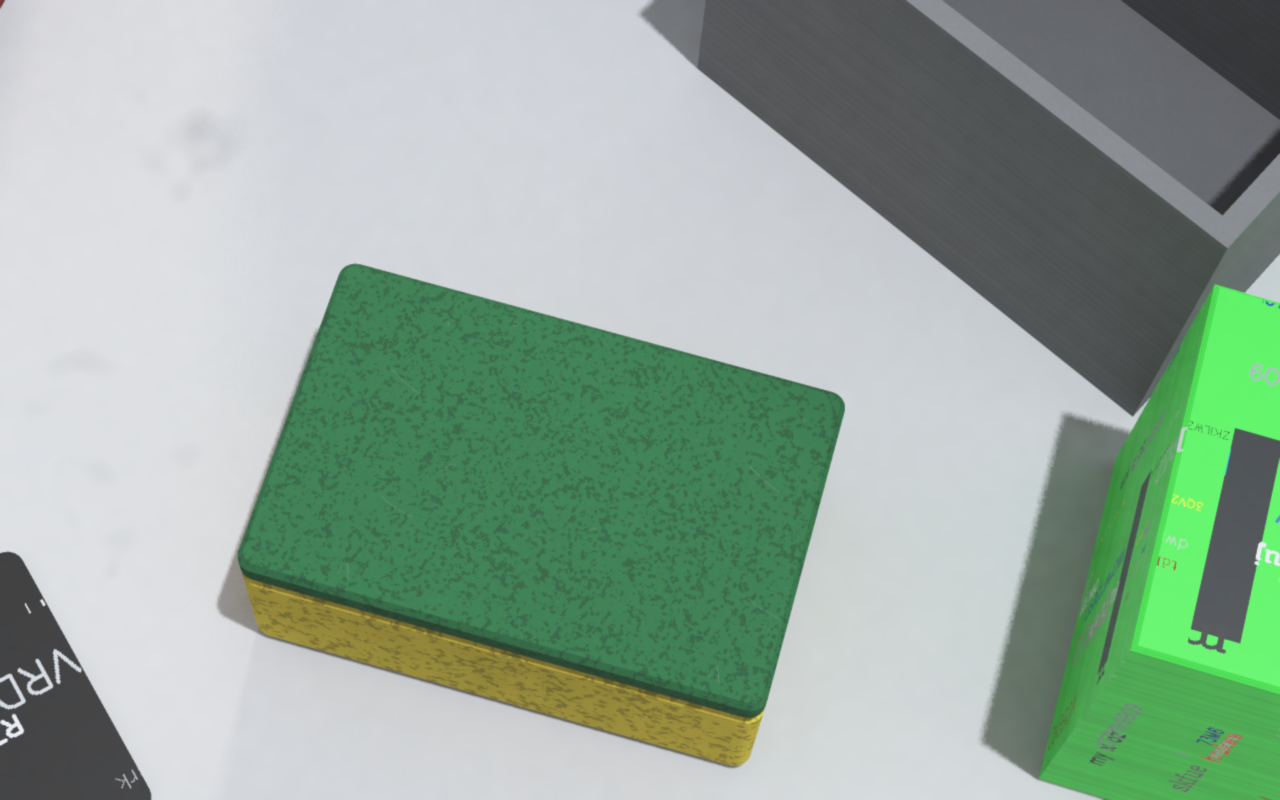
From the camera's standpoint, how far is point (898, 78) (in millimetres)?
442

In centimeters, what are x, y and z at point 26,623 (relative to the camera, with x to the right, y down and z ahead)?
(-10.6, 3.9, 44.4)

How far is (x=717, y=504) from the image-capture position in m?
0.420

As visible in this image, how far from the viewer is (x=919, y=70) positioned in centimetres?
43.5

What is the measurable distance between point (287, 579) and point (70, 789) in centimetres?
5.7

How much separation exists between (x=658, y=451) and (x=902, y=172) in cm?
7.9

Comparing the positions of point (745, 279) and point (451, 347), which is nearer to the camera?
point (451, 347)

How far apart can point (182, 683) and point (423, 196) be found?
0.103m

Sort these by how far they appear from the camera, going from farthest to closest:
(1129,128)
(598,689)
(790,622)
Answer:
(1129,128) > (790,622) > (598,689)

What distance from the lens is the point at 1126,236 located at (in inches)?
16.75

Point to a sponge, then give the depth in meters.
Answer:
(540, 512), 0.418 meters

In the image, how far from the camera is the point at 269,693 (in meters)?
0.442

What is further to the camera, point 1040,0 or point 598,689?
point 1040,0

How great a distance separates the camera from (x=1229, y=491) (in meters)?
0.384

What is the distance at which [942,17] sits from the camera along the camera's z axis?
0.421 meters

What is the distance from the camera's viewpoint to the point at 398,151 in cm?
48.4

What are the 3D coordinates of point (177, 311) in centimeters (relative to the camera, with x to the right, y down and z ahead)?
(-8.5, -1.6, 46.9)

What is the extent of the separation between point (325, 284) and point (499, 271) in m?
0.032
